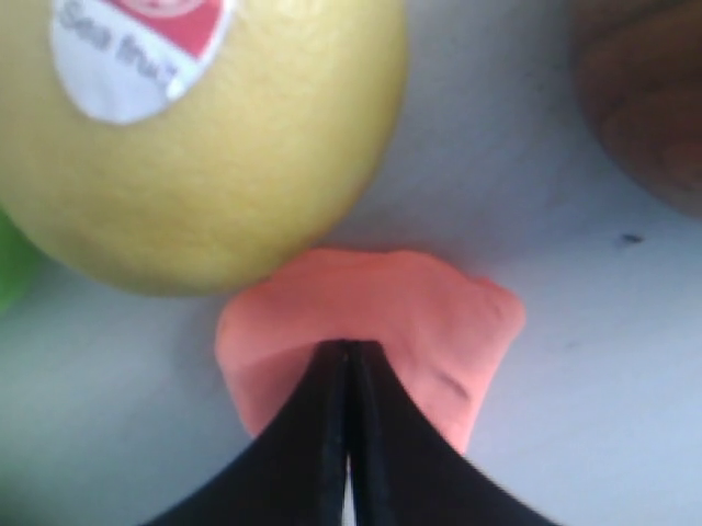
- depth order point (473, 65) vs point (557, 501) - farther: Point (557, 501)
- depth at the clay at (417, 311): 11.7cm
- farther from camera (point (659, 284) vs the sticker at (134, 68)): Point (659, 284)
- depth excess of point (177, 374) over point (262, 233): 6.2cm
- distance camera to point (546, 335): 12.8cm
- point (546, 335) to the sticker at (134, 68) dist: 10.9cm
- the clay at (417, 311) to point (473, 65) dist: 5.2cm
